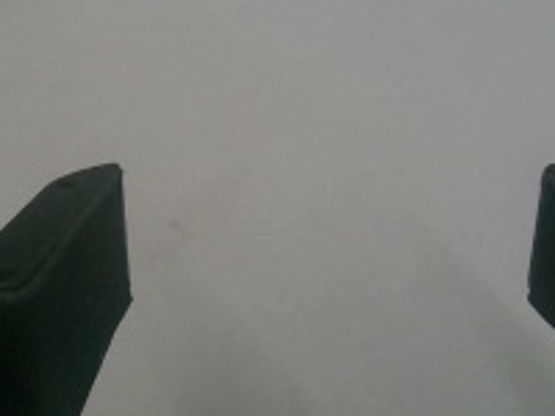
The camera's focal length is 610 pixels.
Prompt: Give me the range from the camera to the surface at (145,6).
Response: around 25.6 centimeters

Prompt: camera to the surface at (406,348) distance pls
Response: around 15.8 centimeters

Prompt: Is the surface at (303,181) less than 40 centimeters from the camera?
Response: yes

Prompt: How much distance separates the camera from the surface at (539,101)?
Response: around 22.5 centimeters

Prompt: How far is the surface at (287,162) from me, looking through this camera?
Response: around 19.9 centimeters

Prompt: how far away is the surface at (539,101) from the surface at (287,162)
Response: around 10.2 centimeters

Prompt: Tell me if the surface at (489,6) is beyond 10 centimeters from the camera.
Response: yes

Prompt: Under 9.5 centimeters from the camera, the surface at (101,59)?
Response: no

